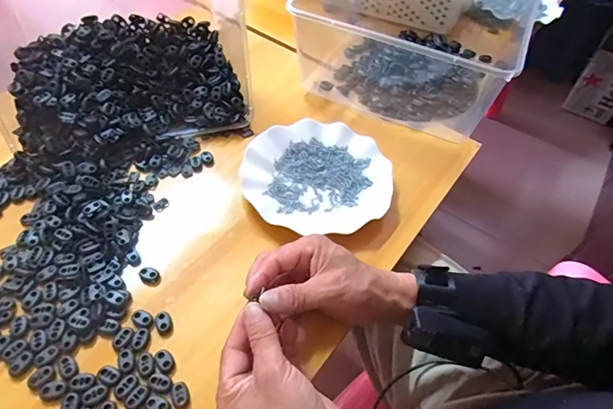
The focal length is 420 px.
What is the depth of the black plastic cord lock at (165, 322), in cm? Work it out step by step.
Endpoints: (163, 311), (163, 336)
Real span ≈ 2.4 cm
Span in the image = 336 − 311 = 25 px
Depth = focal length × real span ÷ span in the image = 420 × 2.4 ÷ 25 = 40.3 cm
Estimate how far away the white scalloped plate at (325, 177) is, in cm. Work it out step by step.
Endpoints: (238, 174), (393, 174)
Real span ≈ 19.2 cm
Span in the image = 393 − 238 = 155 px
Depth = focal length × real span ÷ span in the image = 420 × 19.2 ÷ 155 = 52.0 cm
